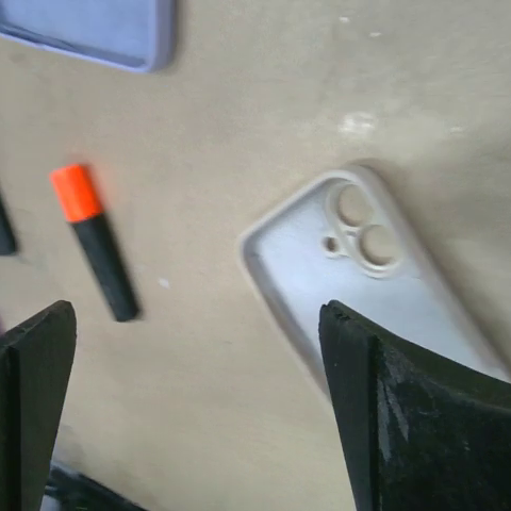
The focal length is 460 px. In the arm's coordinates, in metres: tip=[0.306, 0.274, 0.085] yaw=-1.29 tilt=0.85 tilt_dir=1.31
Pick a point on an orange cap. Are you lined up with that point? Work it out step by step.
Orange cap: pixel (72, 185)
Where the gripper would land, going straight down: (317, 240)
Offset right in the image ≈ -0.155 m
Offset up in the image ≈ -0.008 m (measured in the arm's xy plane; from this camera angle, the point appears above the landing spot)
Image right, in the arm's axes = (cos(yaw), sin(yaw)) = (cos(-1.29), sin(-1.29)) = (0.277, -0.961)
Image up, in the arm's axes = (-sin(yaw), cos(yaw)) = (0.961, 0.277)
Move = offset right × image right + offset up × image up = -0.155 × (0.277, -0.961) + (-0.008) × (0.961, 0.277) = (-0.051, 0.147) m
Target = tip + move = (0.306, 0.274) + (-0.051, 0.147) = (0.255, 0.421) m
Distance to move = √((-0.051)² + 0.147²) = 0.156 m
Lined up (within 0.02 m)? 0.156 ≥ 0.02, so no
